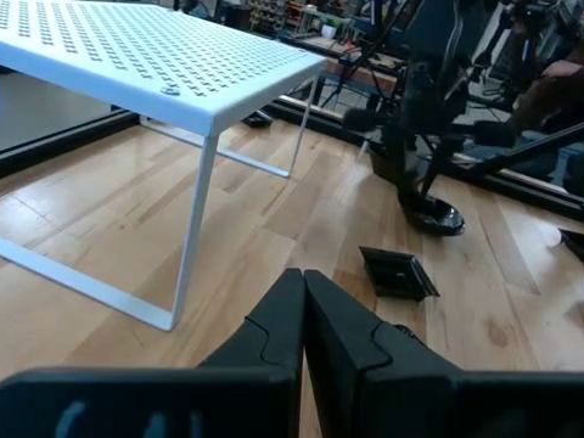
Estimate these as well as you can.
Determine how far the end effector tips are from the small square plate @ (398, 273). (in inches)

11.3 inches away.

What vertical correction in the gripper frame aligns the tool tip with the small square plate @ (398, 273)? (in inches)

It's 4.6 inches down.

